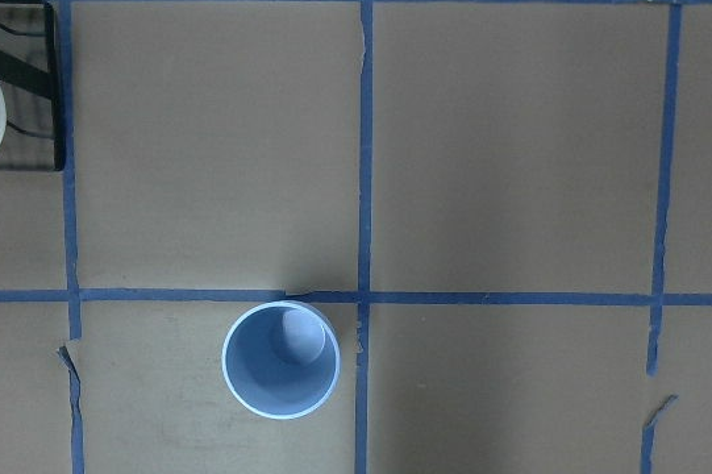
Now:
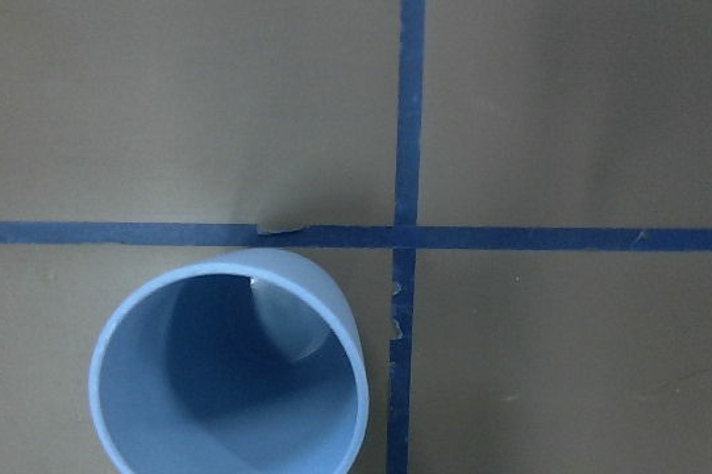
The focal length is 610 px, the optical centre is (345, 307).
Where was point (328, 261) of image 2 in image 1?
[323, 309]
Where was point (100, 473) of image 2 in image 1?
[190, 433]
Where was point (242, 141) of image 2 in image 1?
[279, 247]
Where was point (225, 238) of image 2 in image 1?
[269, 298]
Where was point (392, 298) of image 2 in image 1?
[357, 330]
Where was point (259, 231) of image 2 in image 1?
[287, 293]
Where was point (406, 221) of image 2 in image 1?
[363, 288]
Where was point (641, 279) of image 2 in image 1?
[488, 319]
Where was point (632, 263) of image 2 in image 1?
[483, 311]
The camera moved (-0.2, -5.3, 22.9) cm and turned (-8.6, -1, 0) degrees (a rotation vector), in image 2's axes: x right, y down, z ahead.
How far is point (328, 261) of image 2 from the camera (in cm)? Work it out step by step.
Match in image 1: (323, 309)
Lens distortion: small
Corrected for the turn = (323, 309) rotated by (8.6, 1, 0) degrees = (333, 217)
Shift in y = 217 - 261 = -44 px
Pixels from centre = 217 - 307 = -90 px
Depth = (focal length × move down - pixels from centre × move ahead) / shift = (610 × (-5.3) - (-90) × 22.9) / (-44) = (-3233 - (-2061)) / (-44) = -1172 / (-44) = 26.6 cm
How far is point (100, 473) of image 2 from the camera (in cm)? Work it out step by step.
Match in image 1: (190, 433)
Lens distortion: small
Corrected for the turn = (190, 433) rotated by (8.6, 1, 0) degrees = (204, 339)
Shift in y = 339 - 473 = -134 px
Pixels from centre = 339 - 307 = 32 px
Depth = (focal length × move down - pixels from centre × move ahead) / shift = (610 × (-5.3) - 32 × 22.9) / (-134) = (-3233 - 732.8) / (-134) = -3965.8 / (-134) = 29.6 cm
